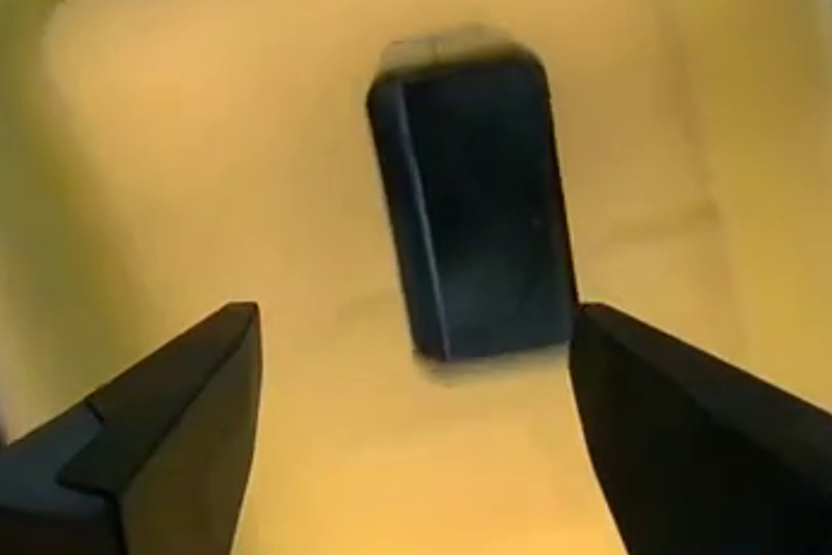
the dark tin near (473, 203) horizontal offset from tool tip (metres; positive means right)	0.013
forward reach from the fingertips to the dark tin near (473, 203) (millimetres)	32
